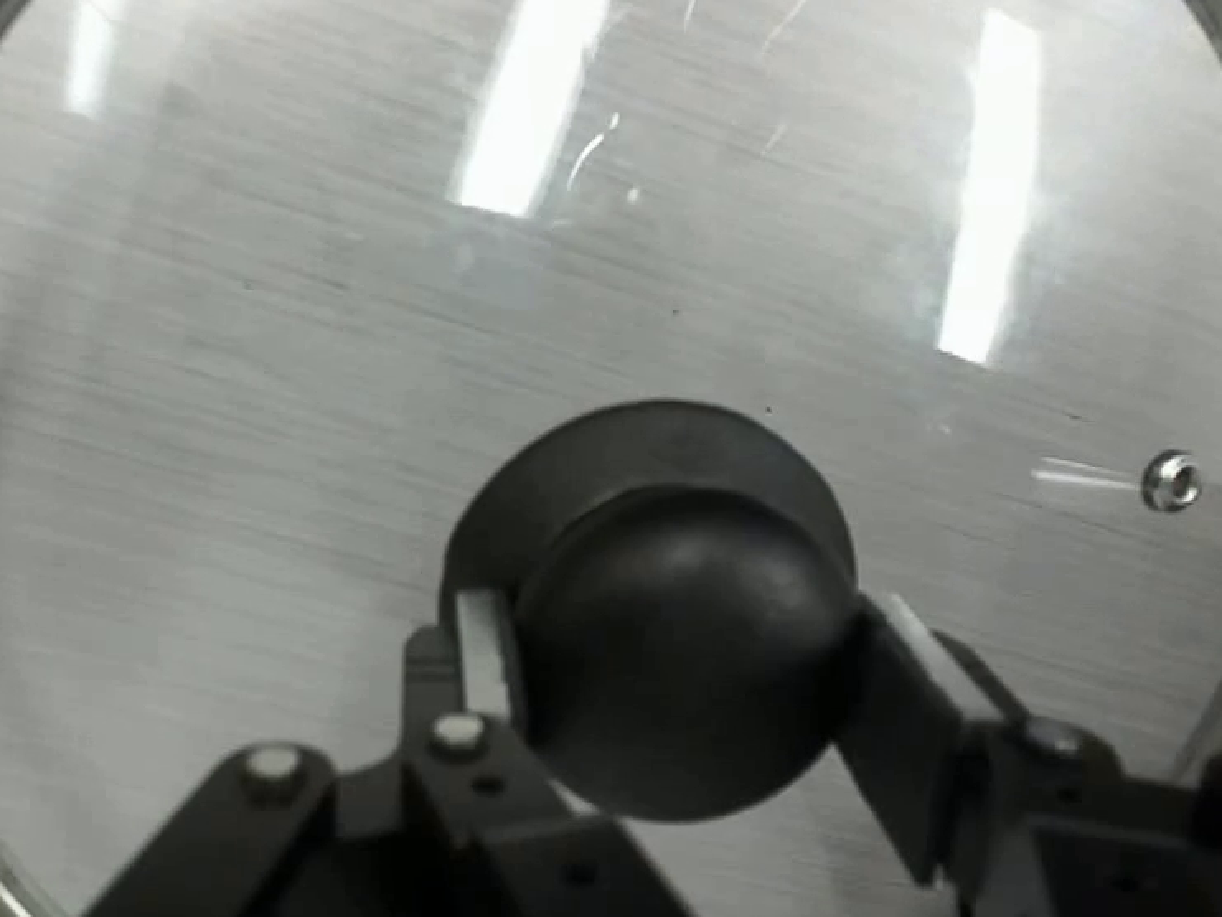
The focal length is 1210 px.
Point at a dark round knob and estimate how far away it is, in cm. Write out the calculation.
Position in the image: (686, 606)
Edge pixels: (680, 820), (690, 491)
Apparent size = √((690 − 680)² + (820 − 491)²) = 329 px
True size ≈ 4.3 cm
Depth = focal length × true size / apparent size = 1210 × 4.3 / 329 = 15.8 cm
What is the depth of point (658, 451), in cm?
15.8
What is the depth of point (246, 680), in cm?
28.7
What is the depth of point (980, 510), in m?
0.308
